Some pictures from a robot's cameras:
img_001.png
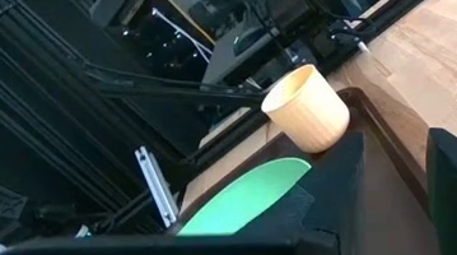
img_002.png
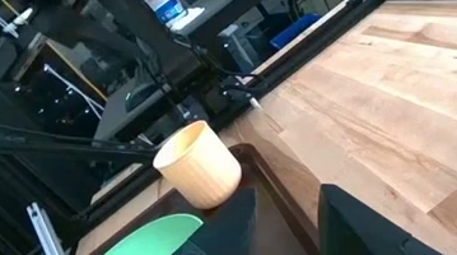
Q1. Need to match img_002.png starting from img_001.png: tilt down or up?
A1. up

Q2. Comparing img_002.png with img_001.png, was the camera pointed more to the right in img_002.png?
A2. yes

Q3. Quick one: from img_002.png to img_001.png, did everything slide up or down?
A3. up

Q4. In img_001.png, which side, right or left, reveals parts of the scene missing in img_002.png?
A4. left

